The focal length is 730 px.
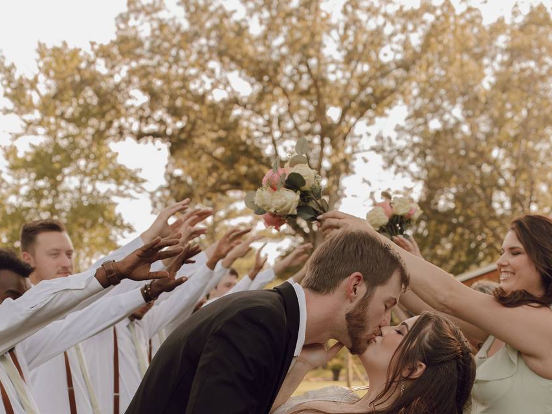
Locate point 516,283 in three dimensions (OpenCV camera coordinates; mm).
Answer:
(1384, 437, 4199)

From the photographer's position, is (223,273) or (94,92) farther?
(94,92)

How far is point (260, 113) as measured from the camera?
24.5m

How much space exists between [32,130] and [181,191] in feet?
18.2

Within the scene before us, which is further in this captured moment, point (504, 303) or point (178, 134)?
point (178, 134)

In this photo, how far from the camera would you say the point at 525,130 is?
83.7 feet

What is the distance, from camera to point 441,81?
81.8 feet

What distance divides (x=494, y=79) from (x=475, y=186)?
12.6ft

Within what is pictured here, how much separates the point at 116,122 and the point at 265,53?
5638 mm

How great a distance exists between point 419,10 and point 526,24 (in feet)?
13.1

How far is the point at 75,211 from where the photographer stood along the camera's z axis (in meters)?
23.5

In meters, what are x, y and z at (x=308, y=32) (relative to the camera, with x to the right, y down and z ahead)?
(1.05, -5.67, 23.73)

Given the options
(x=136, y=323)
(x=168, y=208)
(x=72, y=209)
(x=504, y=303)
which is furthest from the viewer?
(x=72, y=209)

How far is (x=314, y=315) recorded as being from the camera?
2.95 m

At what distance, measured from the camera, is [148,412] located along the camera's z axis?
109 inches

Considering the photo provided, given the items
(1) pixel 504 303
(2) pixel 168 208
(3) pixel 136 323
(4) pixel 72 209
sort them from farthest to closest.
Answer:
1. (4) pixel 72 209
2. (3) pixel 136 323
3. (2) pixel 168 208
4. (1) pixel 504 303

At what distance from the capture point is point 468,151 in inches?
982

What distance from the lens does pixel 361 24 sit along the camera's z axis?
80.4 feet

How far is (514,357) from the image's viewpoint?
13.3 feet

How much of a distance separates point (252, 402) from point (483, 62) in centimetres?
2487

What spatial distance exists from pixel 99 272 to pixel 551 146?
2495cm

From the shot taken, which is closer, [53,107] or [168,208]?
[168,208]

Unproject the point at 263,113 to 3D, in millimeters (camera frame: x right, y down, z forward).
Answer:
(-437, -3154, 24592)
